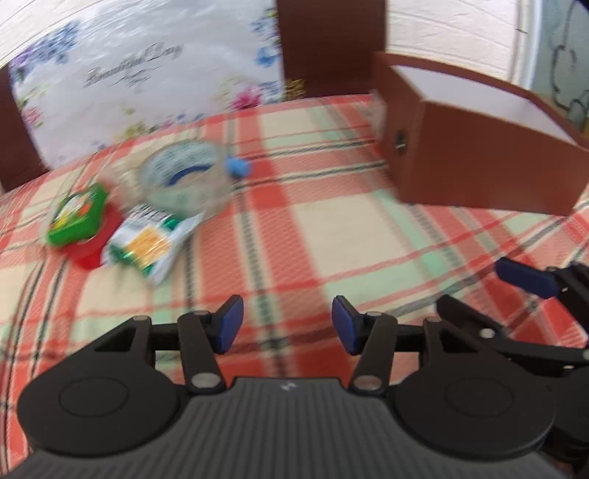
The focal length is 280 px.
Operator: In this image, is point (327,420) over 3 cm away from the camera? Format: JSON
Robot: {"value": true}
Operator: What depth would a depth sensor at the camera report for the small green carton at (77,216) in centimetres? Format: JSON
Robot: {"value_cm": 20.0}
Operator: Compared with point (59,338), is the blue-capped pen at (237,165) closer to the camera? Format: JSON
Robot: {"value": false}
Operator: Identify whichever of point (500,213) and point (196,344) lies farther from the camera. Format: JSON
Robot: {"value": "point (500,213)"}
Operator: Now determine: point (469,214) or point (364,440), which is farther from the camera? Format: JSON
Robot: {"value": "point (469,214)"}
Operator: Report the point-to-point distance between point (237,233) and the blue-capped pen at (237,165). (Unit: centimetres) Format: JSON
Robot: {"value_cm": 8.6}
